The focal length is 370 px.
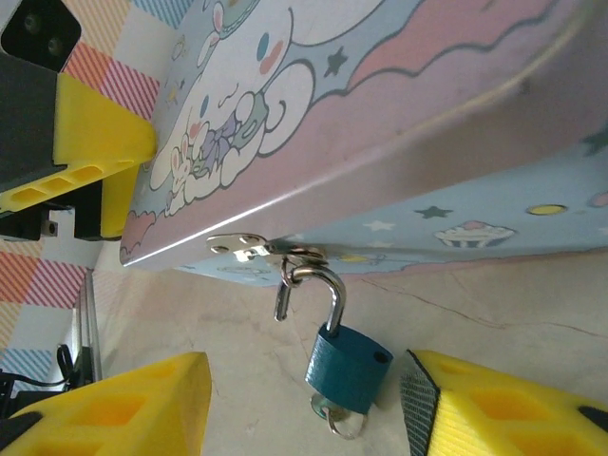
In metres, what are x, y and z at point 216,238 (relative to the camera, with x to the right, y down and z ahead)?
(-0.022, 0.003, 0.098)

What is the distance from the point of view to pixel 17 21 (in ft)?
0.594

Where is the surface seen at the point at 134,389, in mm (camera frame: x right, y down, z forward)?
(-32, 31, 72)

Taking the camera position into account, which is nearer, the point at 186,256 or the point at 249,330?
the point at 186,256

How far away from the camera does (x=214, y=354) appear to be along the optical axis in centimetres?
22.5

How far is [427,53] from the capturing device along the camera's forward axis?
50 mm

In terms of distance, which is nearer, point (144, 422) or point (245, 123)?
point (144, 422)

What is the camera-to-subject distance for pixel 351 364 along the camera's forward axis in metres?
0.116

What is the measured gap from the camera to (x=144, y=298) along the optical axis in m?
0.358

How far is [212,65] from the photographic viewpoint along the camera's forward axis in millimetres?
126

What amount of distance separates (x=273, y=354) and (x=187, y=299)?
0.120 metres

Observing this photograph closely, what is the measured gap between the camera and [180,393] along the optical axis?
7.4cm

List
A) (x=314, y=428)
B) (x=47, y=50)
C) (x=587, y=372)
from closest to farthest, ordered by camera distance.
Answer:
(x=587, y=372)
(x=314, y=428)
(x=47, y=50)

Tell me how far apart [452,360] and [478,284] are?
0.122 ft

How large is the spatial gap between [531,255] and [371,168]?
0.070 m

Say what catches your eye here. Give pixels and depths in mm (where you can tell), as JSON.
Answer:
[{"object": "key", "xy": [334, 416], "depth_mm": 134}, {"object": "thin shackle", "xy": [328, 286]}, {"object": "little metal clasp", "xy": [242, 247], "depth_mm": 102}, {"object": "padlock", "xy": [349, 365], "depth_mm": 116}, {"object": "tin box", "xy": [399, 124], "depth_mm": 51}]

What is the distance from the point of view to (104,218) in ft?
0.739

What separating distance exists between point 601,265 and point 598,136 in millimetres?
59
